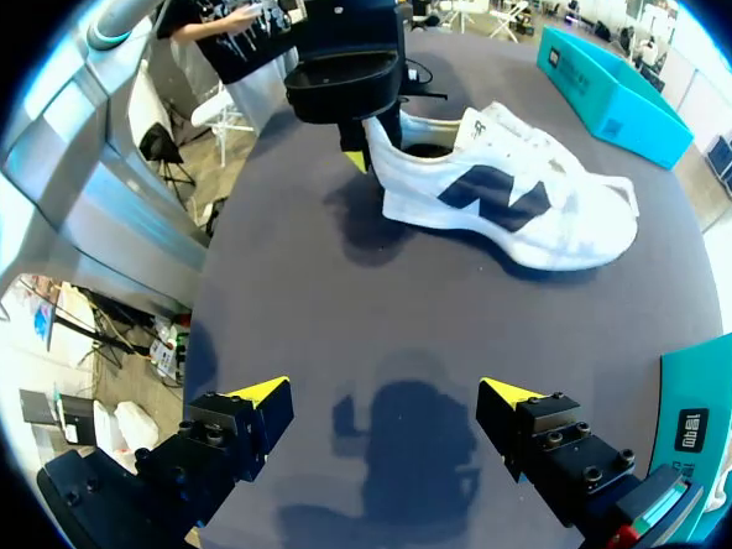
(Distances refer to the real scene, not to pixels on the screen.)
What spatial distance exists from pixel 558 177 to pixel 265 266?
342 mm

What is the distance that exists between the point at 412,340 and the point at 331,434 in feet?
0.408

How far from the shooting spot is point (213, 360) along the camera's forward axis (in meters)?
0.270

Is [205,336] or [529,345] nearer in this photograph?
[529,345]

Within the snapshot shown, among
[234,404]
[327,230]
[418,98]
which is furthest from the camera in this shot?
[418,98]

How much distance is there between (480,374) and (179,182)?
7.795 feet

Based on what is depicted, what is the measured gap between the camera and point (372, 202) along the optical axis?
309mm

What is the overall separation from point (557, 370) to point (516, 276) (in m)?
0.111

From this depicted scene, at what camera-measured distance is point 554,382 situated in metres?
0.194

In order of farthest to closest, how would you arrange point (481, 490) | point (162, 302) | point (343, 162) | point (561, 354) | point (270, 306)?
point (162, 302) → point (343, 162) → point (270, 306) → point (561, 354) → point (481, 490)

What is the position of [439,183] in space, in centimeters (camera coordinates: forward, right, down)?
(22.9, 6.8, -8.7)

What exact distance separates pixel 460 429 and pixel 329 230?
0.258 metres

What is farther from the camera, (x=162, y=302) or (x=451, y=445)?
(x=162, y=302)

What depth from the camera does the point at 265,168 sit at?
0.375 m

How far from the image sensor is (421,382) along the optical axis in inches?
8.84

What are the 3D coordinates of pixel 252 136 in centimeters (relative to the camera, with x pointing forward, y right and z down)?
(173.3, -91.8, -110.4)

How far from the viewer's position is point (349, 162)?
1.127ft

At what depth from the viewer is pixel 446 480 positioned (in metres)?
0.181

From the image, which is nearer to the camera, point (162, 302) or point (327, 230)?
point (327, 230)

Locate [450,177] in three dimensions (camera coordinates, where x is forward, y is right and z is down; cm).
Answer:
(22.2, 7.7, -9.1)

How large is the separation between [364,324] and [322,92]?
8.17 inches

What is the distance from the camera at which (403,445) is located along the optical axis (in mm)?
204

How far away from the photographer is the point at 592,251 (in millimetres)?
188
